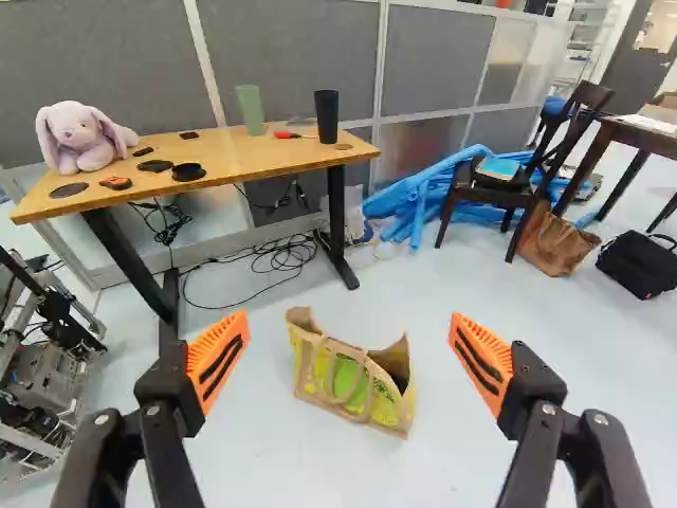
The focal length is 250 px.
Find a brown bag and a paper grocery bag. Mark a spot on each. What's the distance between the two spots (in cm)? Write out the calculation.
Brown bag: pixel (551, 243), depth ≈ 139.7 cm
Paper grocery bag: pixel (361, 385), depth ≈ 83.0 cm
Gap across the image ≈ 119.7 cm
Depth gap = 139.7 - 83.0 = 56.7 cm
Distance = √(gap across the image² + depth gap²) = √(119.7² + 56.7²) = 132.4 cm
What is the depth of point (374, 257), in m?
1.553
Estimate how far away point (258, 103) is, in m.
1.041
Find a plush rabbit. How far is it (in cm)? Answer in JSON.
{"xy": [78, 138], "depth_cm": 70.8}
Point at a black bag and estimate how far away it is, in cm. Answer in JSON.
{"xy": [633, 259], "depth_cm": 129.9}
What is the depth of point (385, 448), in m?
0.830
